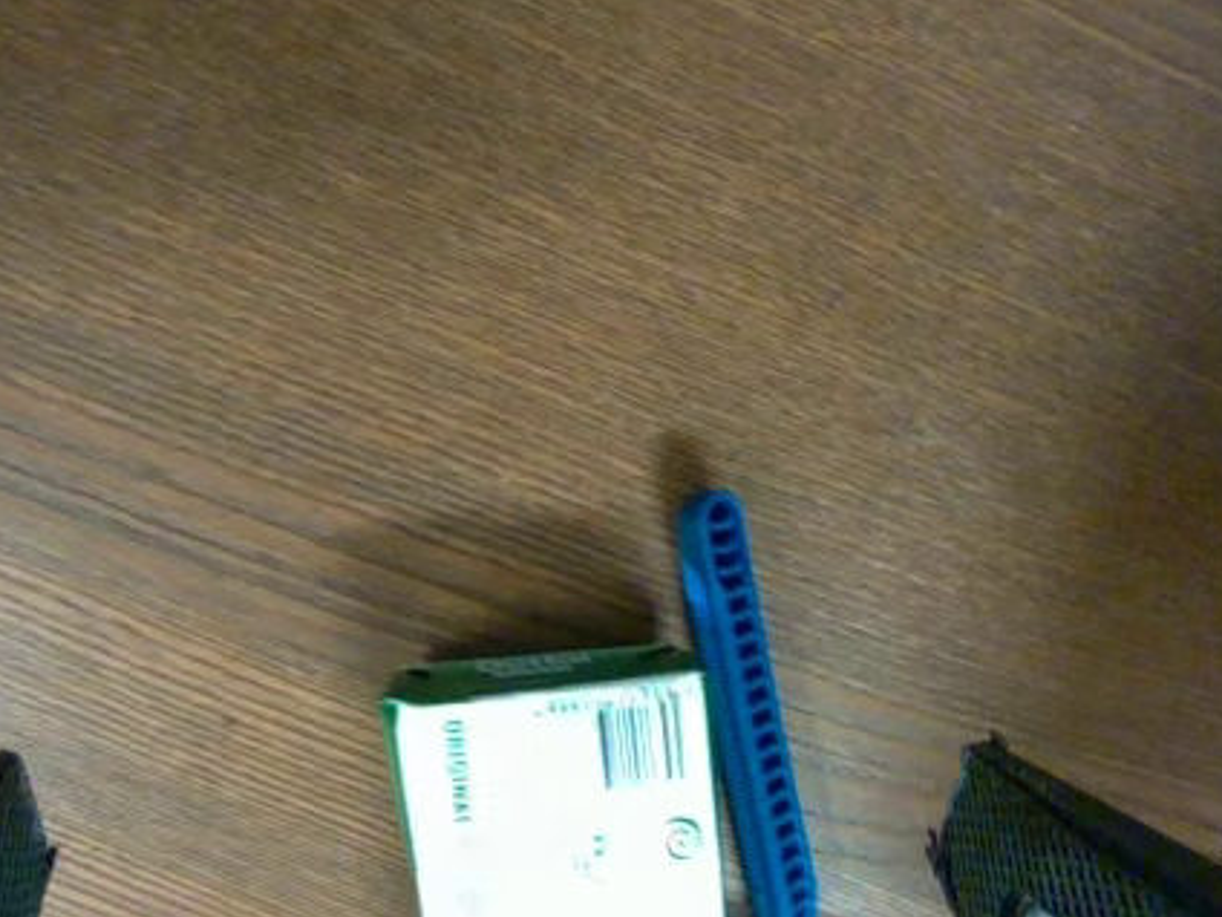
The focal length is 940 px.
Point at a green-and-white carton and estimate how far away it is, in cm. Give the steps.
Position in the image: (546, 742)
Edges: (408, 836), (715, 813)
Size in pixels = sqrt((715 - 408)^2 + (836 - 813)^2) = 308 px
Physical size: about 5.1 cm
Distance from the camera = focal length * physical size / size in pixels = 940 * 5.1 / 308 = 15.6 cm
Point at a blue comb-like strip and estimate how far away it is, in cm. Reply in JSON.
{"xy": [713, 526], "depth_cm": 17.3}
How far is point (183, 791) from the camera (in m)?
0.181
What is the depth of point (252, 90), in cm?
17.9
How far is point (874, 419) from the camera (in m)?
0.183
